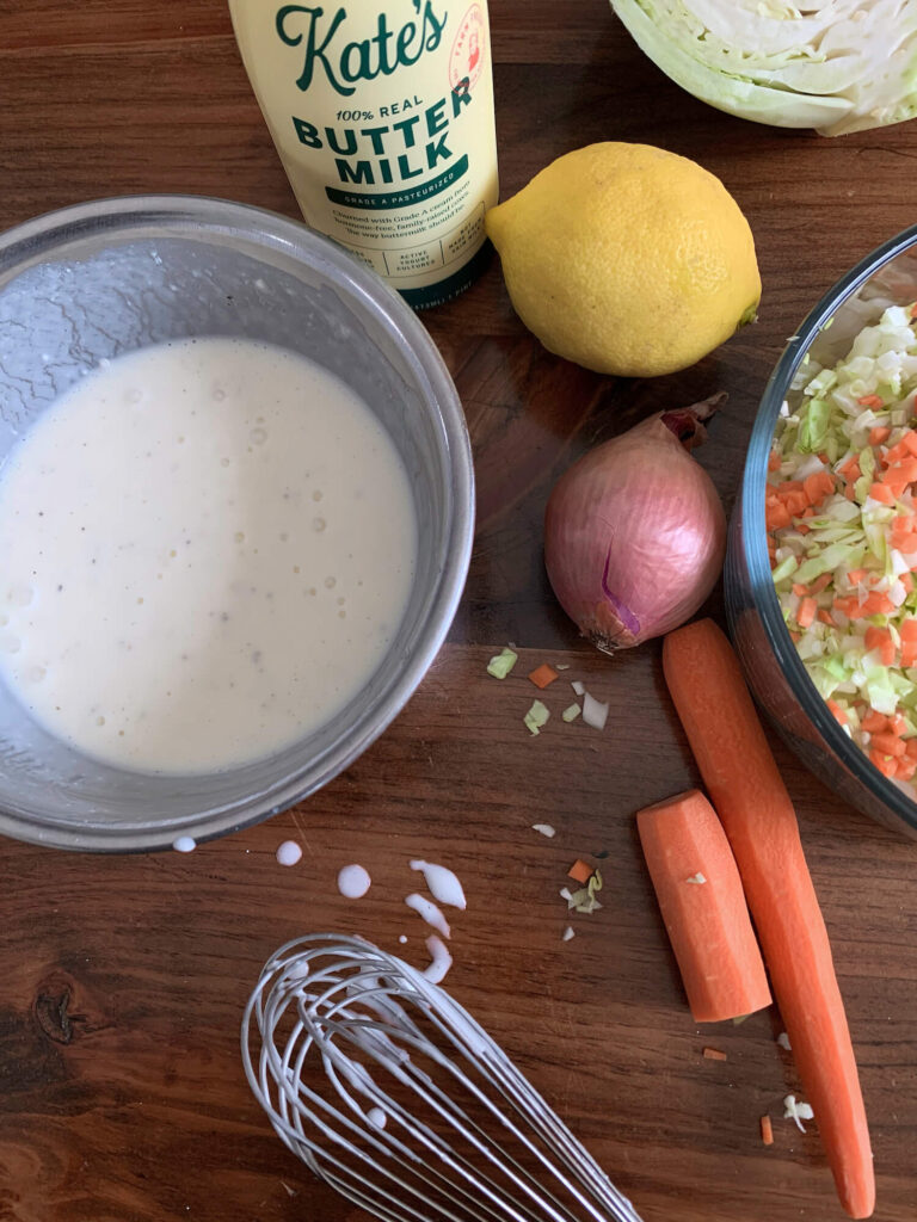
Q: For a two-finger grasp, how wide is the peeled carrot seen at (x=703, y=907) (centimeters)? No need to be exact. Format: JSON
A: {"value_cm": 3}
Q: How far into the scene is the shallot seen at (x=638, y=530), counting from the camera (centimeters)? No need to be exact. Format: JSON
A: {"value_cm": 44}
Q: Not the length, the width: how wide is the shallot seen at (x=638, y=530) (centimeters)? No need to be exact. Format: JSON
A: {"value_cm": 6}
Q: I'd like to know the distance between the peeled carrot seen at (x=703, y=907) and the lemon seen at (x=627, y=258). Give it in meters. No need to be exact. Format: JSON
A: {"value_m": 0.21}
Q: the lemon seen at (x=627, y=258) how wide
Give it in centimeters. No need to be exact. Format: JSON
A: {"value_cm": 7}
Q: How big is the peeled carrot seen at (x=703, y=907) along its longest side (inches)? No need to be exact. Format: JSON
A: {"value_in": 3}
